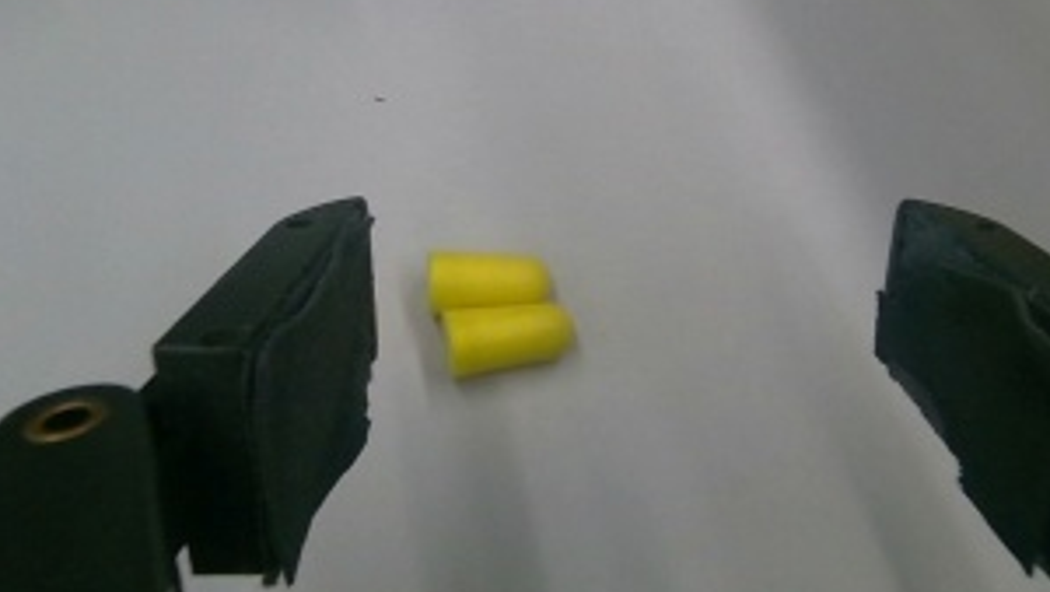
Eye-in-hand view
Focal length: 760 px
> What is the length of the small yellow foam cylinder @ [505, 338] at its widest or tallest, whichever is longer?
24 millimeters.
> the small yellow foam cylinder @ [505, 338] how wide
11 millimeters.
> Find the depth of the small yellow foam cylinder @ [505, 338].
144 millimeters.
